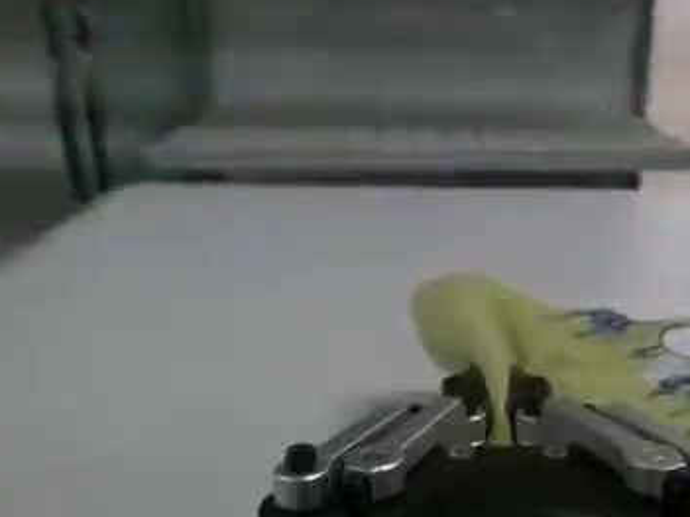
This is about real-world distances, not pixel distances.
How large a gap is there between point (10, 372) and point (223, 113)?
1.044m

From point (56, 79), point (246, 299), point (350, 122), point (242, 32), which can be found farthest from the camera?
point (242, 32)

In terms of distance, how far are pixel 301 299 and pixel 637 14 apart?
117.6 centimetres

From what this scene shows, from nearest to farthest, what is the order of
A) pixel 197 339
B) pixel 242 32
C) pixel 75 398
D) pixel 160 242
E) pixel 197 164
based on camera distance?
pixel 75 398 < pixel 197 339 < pixel 160 242 < pixel 197 164 < pixel 242 32

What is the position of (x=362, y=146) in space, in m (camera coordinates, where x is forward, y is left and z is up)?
(1.064, -0.032, 0.183)

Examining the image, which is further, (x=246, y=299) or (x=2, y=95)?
(x=2, y=95)

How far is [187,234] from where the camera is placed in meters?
0.513

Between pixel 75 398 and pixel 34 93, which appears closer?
pixel 75 398

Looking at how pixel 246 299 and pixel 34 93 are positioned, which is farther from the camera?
pixel 34 93

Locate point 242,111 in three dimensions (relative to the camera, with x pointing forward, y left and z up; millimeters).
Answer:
(1317, 195, 291)

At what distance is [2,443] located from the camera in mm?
291

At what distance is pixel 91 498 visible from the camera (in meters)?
0.256

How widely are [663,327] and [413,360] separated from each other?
0.463ft

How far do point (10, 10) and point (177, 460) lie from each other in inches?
53.84

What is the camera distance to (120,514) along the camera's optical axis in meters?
0.247

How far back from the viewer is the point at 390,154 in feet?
3.416

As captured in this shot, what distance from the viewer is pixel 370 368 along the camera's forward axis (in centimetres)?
32.6

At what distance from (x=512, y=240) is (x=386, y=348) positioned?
0.595 feet

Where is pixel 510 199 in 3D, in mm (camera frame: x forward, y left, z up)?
(569, -149, 53)

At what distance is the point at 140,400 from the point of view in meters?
0.312

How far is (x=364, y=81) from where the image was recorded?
134.7 cm

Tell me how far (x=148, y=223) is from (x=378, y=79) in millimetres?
901

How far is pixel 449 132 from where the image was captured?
1.128 metres
